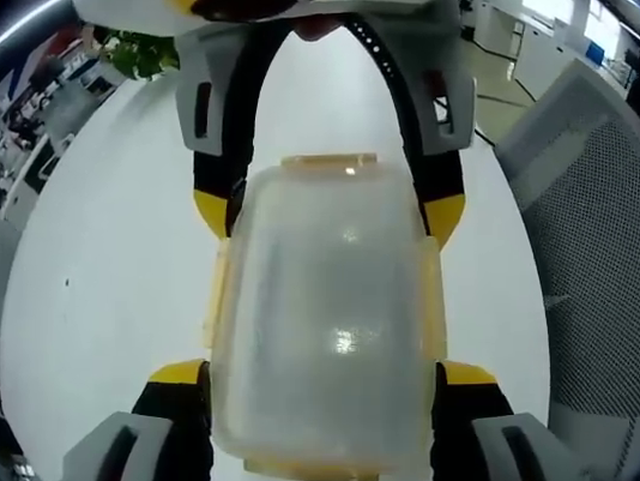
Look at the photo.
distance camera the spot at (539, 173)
About 192mm.

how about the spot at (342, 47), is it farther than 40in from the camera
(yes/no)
No.

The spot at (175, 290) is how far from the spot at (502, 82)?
About 3016mm.

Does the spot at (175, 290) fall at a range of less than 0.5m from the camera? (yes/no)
Yes.

